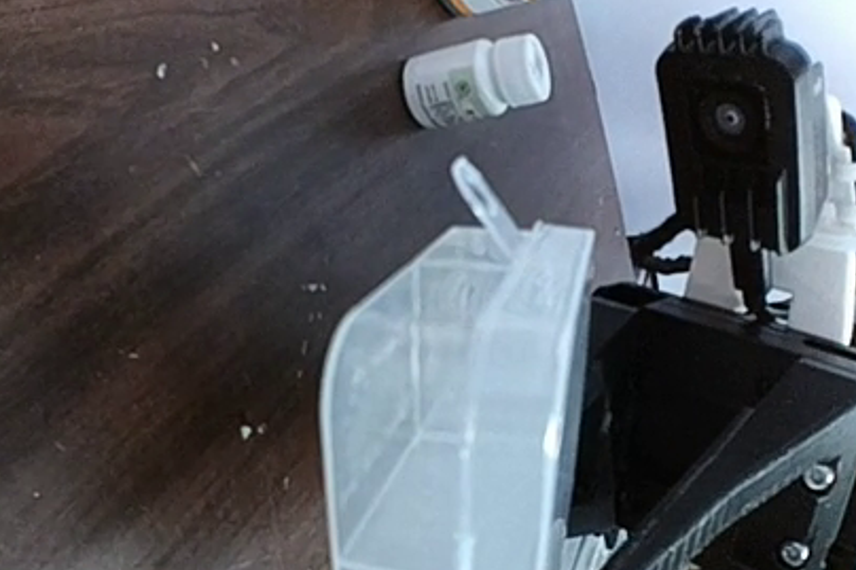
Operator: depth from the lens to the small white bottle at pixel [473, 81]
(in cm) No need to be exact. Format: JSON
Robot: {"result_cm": 24}
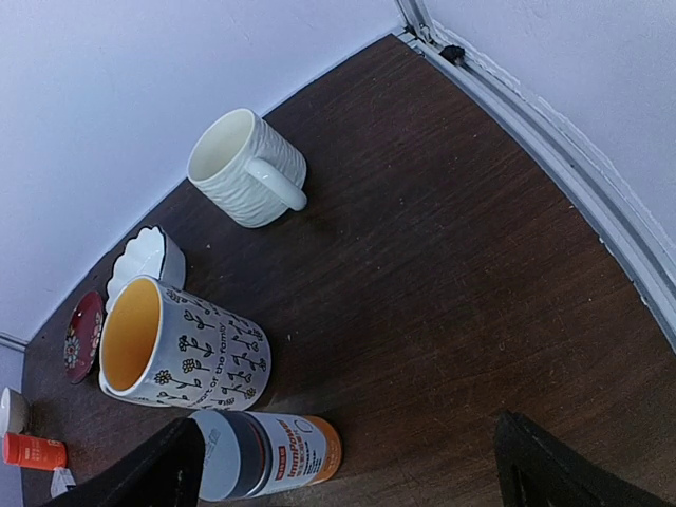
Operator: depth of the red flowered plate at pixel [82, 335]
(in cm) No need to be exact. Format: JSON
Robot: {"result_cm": 47}
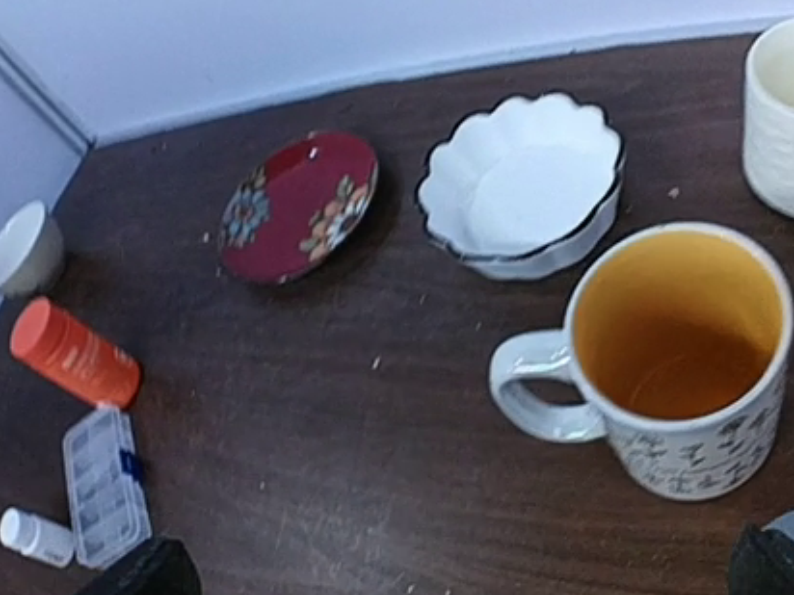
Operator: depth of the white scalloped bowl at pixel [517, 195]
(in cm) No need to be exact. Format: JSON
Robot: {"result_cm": 45}
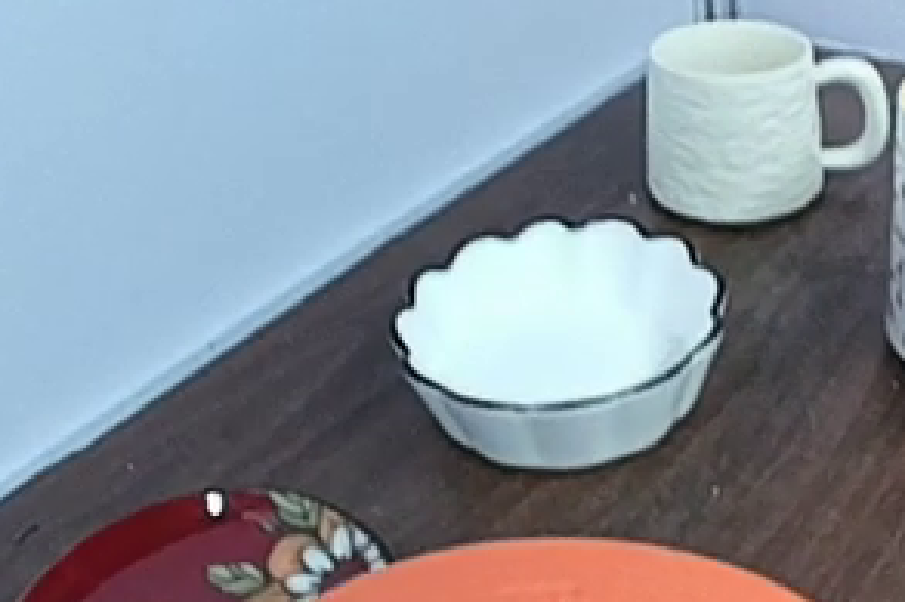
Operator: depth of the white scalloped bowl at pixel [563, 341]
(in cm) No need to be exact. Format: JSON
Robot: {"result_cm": 47}
